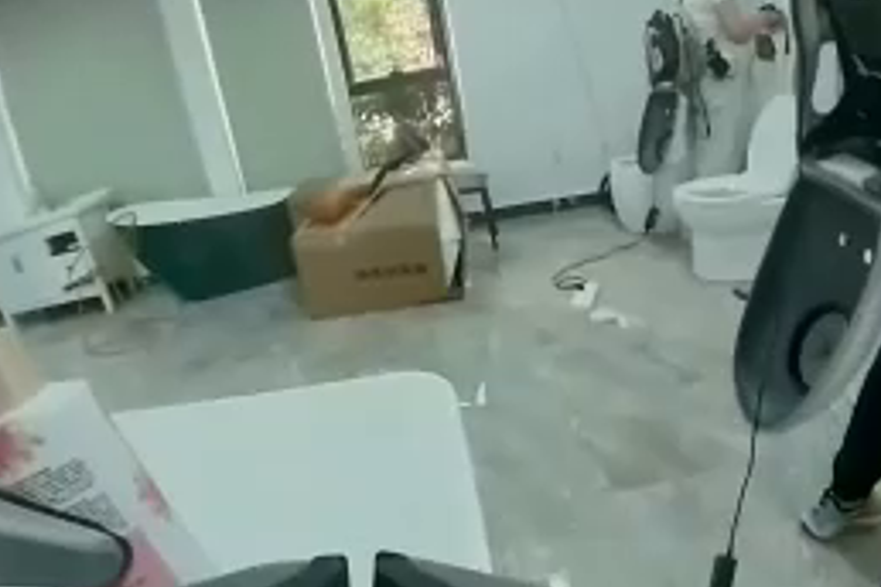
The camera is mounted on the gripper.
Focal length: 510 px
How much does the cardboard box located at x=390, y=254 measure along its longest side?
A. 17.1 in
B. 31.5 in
B
